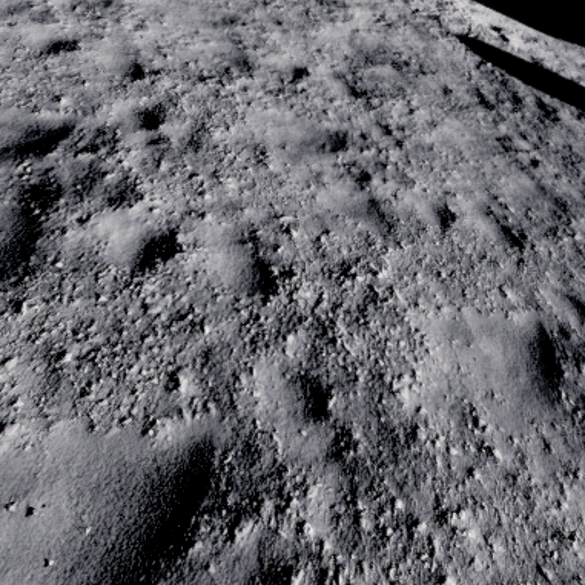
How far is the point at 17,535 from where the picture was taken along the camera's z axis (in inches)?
108

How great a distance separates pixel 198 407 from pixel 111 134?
3648 mm

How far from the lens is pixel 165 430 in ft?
11.2

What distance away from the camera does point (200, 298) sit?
14.3 feet

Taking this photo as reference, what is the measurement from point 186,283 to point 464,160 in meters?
6.10

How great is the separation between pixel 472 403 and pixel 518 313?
1.74 meters

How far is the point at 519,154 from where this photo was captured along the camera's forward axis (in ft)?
31.9

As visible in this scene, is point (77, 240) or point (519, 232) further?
point (519, 232)

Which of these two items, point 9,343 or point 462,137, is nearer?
point 9,343

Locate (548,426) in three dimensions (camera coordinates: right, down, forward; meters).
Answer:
(2.32, 1.20, 4.60)

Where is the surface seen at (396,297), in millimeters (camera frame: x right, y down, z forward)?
(1090, 37, 5210)

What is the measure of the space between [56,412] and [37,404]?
134mm

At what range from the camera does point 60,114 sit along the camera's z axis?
5560 millimetres

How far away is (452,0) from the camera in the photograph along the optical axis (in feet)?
62.9

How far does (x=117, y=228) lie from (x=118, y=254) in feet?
1.18

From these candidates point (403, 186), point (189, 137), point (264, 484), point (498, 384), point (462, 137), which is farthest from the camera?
point (462, 137)

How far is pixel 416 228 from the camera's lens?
6369 millimetres

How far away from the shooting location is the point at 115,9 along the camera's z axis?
795 cm

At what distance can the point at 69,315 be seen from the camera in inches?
150

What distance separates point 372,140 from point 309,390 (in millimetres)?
5163

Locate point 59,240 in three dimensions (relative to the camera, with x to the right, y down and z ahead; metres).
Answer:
(-2.08, -0.47, 4.29)

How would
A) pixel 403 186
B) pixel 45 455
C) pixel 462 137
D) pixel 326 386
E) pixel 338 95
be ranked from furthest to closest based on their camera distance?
pixel 462 137 → pixel 338 95 → pixel 403 186 → pixel 326 386 → pixel 45 455
